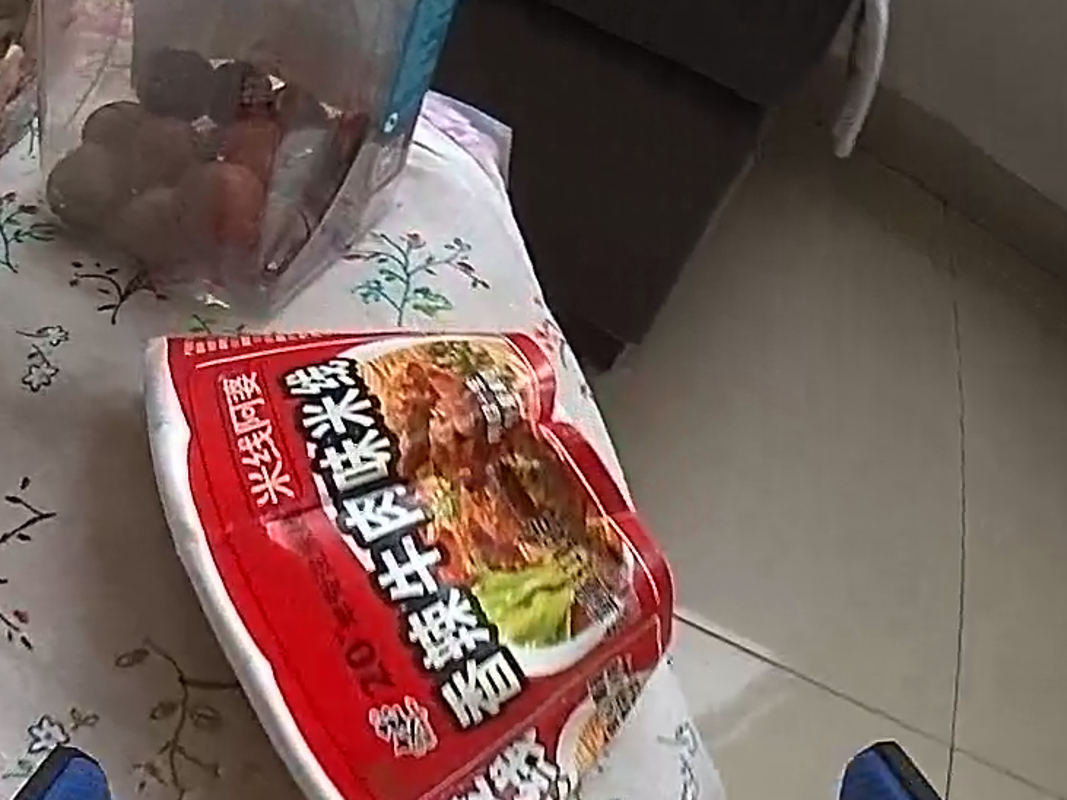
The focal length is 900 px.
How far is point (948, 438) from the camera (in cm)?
73.1
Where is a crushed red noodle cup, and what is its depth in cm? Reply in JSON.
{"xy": [435, 591], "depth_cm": 16.9}
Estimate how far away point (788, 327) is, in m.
0.741
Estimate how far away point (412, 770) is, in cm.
16.2
